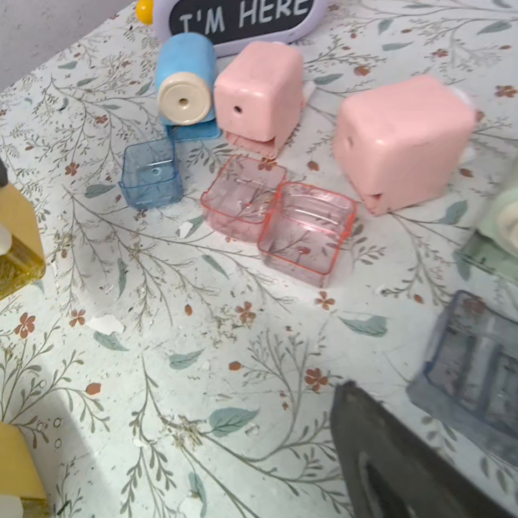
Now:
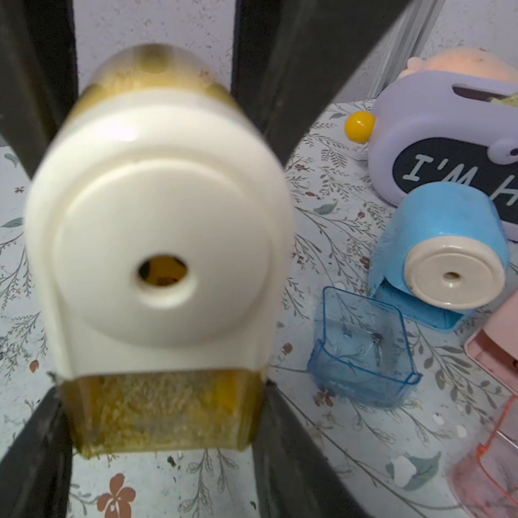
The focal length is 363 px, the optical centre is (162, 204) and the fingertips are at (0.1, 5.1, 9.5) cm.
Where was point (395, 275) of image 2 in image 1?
[162, 117]
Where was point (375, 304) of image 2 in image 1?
[172, 140]
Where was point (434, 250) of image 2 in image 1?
[163, 90]
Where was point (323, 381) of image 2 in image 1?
[139, 205]
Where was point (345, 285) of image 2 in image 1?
[156, 138]
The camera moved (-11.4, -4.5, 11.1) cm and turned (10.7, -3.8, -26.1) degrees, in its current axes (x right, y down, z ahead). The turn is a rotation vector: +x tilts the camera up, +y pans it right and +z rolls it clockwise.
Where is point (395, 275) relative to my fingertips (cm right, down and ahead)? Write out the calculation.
Same point in image 1: (162, 117)
Lens distortion: small
Without the rotation = (162, 117) rotated by (-10.7, 3.8, 26.1) degrees = (208, 198)
Disparity in x = 208 - 395 = -187 px
Pixels from centre = 208 - 162 = 46 px
Depth = (focal length * move right - pixels from centre * move ahead) / disparity = (363 * (-11.4) - 46 * 11.1) / (-187) = (-4138.2 - 510.6) / (-187) = -4648.8 / (-187) = 24.9 cm
Right of the camera ≈ 16.0 cm
Down from the camera ≈ 4.6 cm
From the fingertips = (right, down, depth) - fingertips = (16.0, 4.6, 24.9) - (0.1, 5.1, 9.5) = (15.9, -0.5, 15.4) cm
Between the fingers? no
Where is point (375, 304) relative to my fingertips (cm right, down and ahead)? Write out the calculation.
Same point in image 1: (172, 140)
Lens distortion: small
Without the rotation = (172, 140) rotated by (-10.7, 3.8, 26.1) degrees = (207, 222)
Disparity in x = 207 - 375 = -168 px
Pixels from centre = 207 - 162 = 45 px
Depth = (focal length * move right - pixels from centre * move ahead) / disparity = (363 * (-11.4) - 45 * 11.1) / (-168) = (-4138.2 - 499.5) / (-168) = -4637.7 / (-168) = 27.6 cm
Right of the camera ≈ 16.2 cm
Down from the camera ≈ 7.1 cm
From the fingertips = (right, down, depth) - fingertips = (16.2, 7.1, 27.6) - (0.1, 5.1, 9.5) = (16.1, 2.0, 18.1) cm
Between the fingers? no
